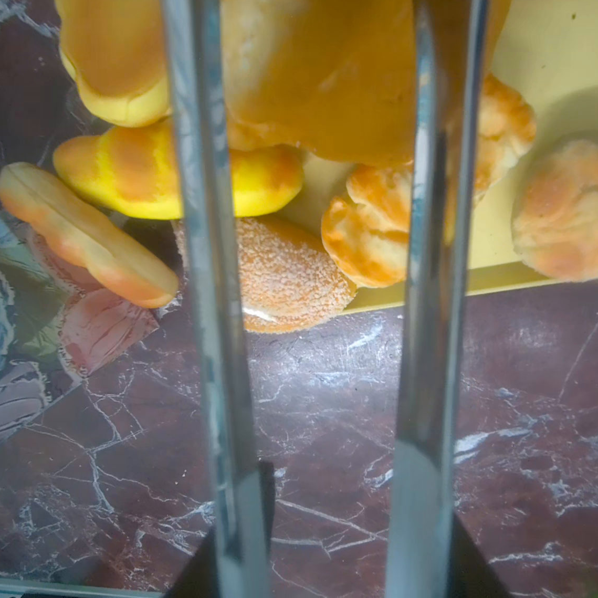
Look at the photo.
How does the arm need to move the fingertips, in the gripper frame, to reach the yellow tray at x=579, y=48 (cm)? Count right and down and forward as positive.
11.6, -10.4, 13.7

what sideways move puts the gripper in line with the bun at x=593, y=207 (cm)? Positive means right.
11.5

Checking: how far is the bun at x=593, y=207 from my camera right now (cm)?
15.9

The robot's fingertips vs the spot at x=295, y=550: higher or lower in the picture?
higher

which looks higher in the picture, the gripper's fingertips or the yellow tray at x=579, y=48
the yellow tray at x=579, y=48

